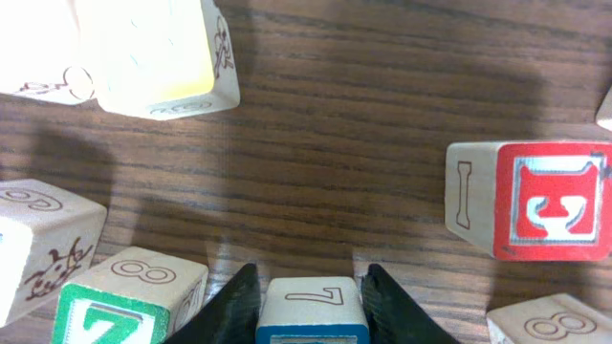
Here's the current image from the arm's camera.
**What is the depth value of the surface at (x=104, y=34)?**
The camera is 77 millimeters from the surface at (x=104, y=34).

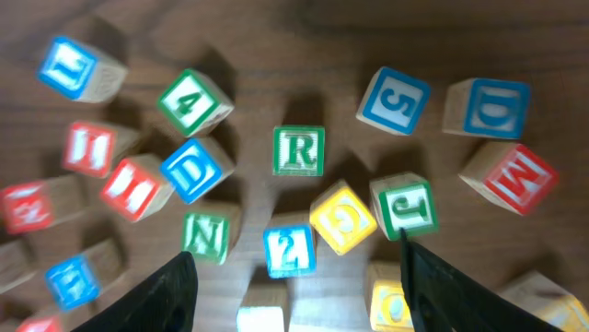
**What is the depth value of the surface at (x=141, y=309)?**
The camera is 64 millimeters from the surface at (x=141, y=309).

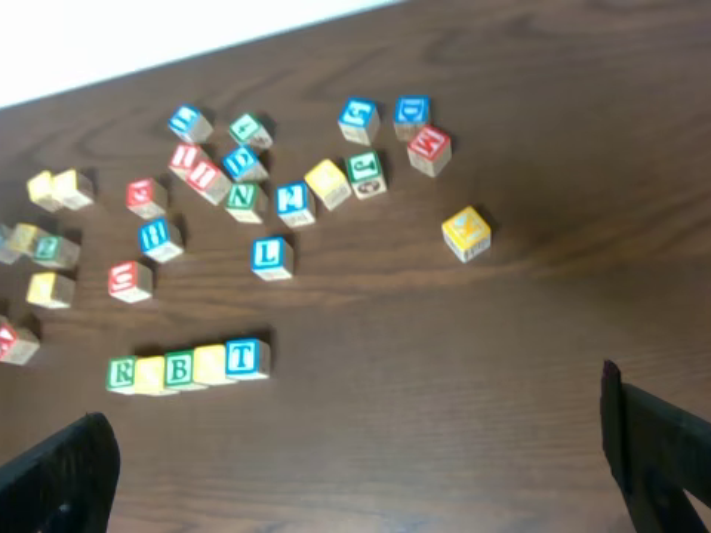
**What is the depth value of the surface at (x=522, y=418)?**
The camera is 375 millimeters from the surface at (x=522, y=418).

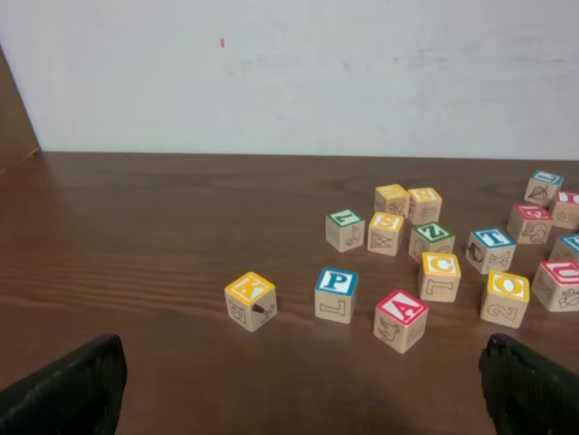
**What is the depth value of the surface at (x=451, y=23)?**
The camera is 504 millimeters from the surface at (x=451, y=23).

